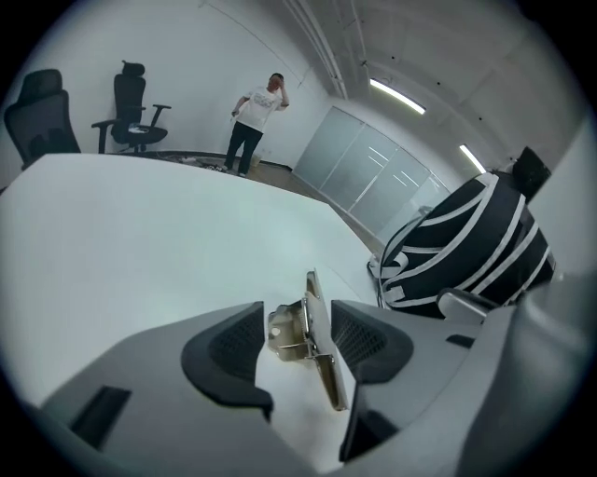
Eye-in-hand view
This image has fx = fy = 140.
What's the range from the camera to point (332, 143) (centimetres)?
373.7 cm

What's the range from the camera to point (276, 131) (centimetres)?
299.5 cm

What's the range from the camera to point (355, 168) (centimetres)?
362.4 cm

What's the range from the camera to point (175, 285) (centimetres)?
10.8 cm

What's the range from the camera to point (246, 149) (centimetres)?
194.7 cm

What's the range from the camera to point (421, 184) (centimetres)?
291.1 cm

